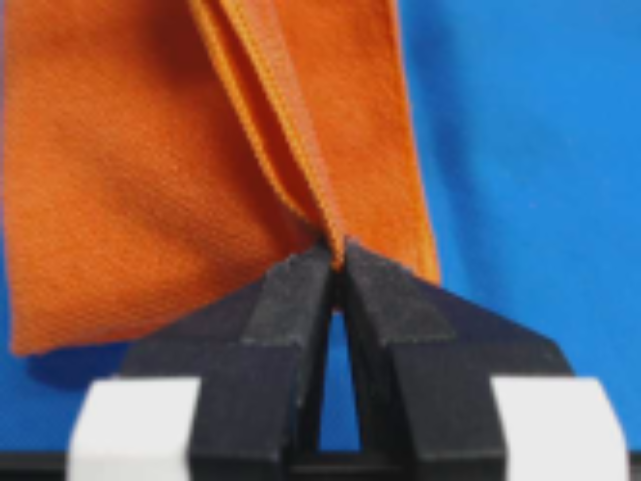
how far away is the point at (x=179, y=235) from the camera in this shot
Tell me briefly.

The depth of the point at (x=179, y=235) is 180 mm.

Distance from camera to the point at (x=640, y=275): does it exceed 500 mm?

no

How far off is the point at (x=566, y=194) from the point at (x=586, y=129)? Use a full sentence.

The segment joining the point at (x=586, y=129) and the point at (x=566, y=194) has a length of 26 mm.

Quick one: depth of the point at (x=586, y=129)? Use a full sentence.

Along the camera's viewing axis, the point at (x=586, y=129) is 231 mm out.

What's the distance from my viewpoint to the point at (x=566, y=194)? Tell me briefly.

The point at (x=566, y=194) is at a depth of 225 mm.

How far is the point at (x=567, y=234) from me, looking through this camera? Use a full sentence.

The image puts the point at (x=567, y=234) at a depth of 222 mm.

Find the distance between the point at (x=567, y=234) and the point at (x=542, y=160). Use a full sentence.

The straight-line distance between the point at (x=567, y=234) and the point at (x=542, y=160) is 28 mm.

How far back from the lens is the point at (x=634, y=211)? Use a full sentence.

The z-distance from the camera to the point at (x=634, y=211) is 223 mm.

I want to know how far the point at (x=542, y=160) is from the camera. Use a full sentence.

From the lens, the point at (x=542, y=160) is about 229 mm away.

